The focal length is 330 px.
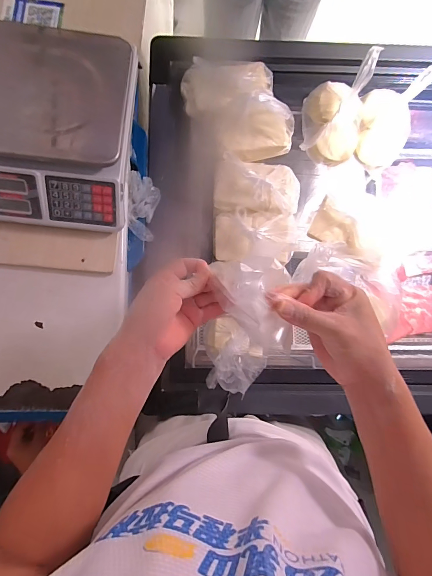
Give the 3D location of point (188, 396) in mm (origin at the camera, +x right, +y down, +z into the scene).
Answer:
(-55, 219, 658)

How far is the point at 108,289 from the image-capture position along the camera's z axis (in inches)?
24.35

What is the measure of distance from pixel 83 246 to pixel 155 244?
0.469 feet

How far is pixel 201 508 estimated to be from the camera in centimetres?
29.6

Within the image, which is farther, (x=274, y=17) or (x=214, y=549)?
(x=274, y=17)

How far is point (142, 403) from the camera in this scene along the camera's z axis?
37.7cm

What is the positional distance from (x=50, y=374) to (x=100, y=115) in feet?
1.509

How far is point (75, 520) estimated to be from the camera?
326 mm

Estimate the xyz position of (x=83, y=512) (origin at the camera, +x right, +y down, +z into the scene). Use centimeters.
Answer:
(-13.5, 22.9, 33.2)

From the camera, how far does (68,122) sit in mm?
530

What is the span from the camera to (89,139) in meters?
0.531

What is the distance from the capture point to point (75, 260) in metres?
0.614

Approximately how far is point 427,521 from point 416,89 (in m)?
0.768

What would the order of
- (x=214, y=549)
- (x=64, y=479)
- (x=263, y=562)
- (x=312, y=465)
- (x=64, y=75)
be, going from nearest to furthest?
(x=263, y=562)
(x=214, y=549)
(x=64, y=479)
(x=312, y=465)
(x=64, y=75)

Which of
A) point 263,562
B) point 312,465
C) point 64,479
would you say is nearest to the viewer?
point 263,562

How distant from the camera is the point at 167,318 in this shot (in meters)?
0.371

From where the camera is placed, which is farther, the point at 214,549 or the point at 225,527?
the point at 225,527

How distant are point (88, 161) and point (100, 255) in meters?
0.164

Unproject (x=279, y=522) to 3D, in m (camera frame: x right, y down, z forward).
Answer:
(0.056, 0.208, 0.289)

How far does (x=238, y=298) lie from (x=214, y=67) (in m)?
0.585

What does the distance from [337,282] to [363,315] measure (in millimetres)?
44

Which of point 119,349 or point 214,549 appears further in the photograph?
point 119,349

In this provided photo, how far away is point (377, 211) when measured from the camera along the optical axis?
102.1 centimetres
